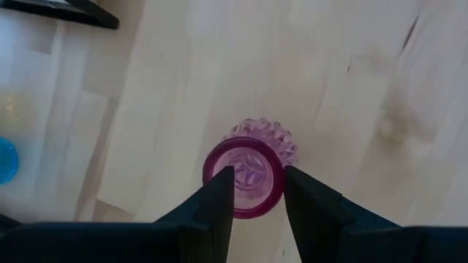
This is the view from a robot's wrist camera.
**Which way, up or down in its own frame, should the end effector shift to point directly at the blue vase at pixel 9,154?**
Down

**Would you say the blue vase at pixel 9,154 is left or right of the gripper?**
Left

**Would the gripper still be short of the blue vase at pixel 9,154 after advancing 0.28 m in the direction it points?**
No

